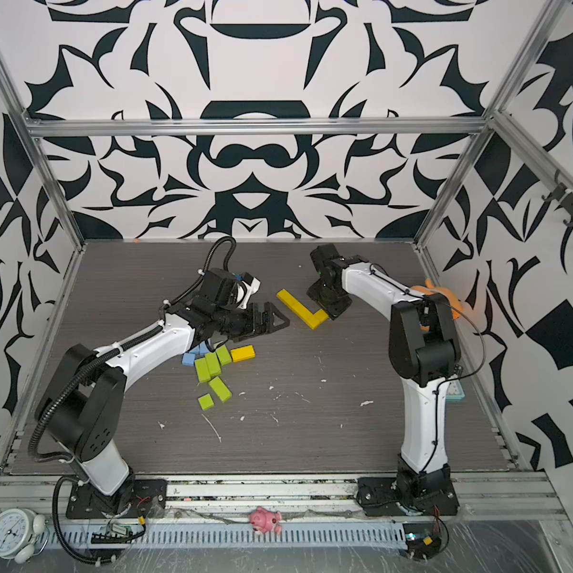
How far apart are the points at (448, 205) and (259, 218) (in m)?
0.589
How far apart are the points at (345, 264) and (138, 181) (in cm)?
67.5
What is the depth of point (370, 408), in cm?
88.4
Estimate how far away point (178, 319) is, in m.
0.634
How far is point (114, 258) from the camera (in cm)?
122.2
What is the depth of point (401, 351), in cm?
58.6
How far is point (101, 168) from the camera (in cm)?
105.5
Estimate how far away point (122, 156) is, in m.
1.019
